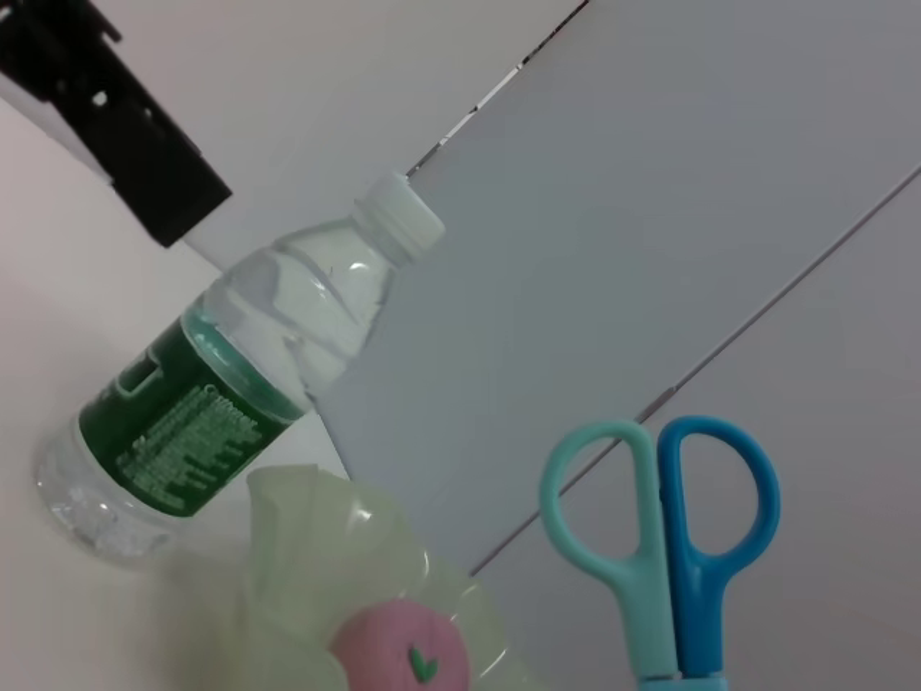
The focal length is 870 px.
Tell me how long the bottle is, end to end. Round it. -> 7 in
How far should the jaws open to grab the bottle? Round it. -> 2 in
Quick one: depth of the bottle? Round it. -> 12 in
